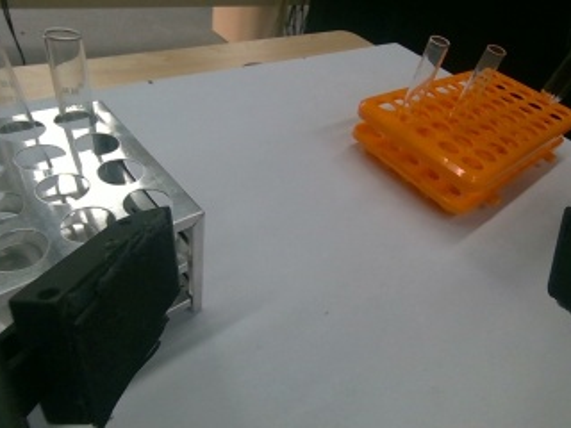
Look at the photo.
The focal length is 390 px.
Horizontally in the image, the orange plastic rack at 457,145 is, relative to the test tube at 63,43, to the right.
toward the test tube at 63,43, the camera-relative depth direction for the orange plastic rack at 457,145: closer
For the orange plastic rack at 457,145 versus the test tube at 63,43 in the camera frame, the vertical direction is down.
